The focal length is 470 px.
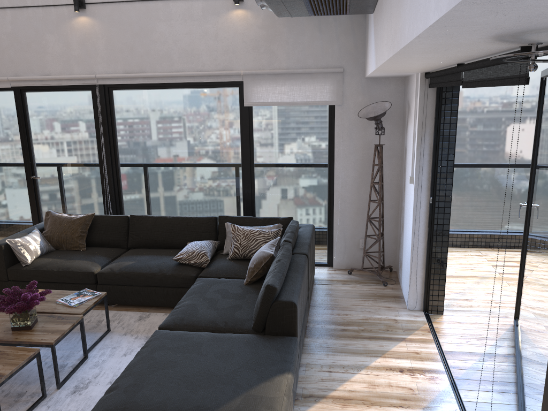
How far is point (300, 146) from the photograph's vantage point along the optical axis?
5.13 meters

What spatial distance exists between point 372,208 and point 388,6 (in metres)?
3.01

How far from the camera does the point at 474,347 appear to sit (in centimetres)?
369

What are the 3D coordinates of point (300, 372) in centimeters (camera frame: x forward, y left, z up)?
(333, -19, -112)

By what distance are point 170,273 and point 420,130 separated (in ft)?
8.18

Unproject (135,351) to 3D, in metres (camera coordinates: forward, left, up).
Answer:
(3.64, 1.06, -1.07)

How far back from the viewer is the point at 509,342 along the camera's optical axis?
12.3 feet

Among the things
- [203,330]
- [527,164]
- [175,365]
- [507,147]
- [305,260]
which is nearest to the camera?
[175,365]

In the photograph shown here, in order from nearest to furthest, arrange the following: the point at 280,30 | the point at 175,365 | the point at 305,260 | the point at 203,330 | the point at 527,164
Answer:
the point at 175,365 < the point at 203,330 < the point at 305,260 < the point at 280,30 < the point at 527,164

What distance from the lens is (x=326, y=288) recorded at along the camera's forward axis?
479cm

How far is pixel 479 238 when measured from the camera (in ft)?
19.7

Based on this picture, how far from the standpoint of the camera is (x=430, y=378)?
324 cm

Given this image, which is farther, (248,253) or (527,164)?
(527,164)

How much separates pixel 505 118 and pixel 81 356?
40253mm

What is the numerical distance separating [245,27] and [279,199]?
6.05 ft

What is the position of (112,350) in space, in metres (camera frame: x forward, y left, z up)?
(3.67, 1.25, -1.06)

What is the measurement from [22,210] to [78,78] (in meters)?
1.79

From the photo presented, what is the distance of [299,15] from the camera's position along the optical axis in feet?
11.6

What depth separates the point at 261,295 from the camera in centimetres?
316

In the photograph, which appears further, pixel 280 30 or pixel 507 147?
pixel 507 147

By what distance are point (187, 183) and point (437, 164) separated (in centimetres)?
278

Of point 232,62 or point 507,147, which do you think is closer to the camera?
point 232,62

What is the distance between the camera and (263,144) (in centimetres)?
518
